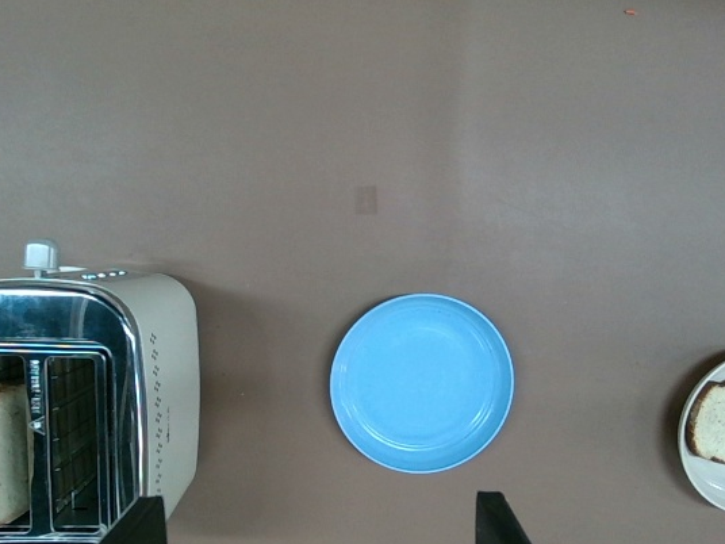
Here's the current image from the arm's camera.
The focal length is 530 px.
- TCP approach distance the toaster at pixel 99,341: 222 mm
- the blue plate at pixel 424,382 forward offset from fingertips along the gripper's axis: 413 mm
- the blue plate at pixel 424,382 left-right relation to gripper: right
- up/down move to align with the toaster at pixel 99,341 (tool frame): up 18 mm
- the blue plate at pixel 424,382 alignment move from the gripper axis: right 83 mm, down 57 mm
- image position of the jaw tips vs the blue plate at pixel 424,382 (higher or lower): lower
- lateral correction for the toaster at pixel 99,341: left 180 mm
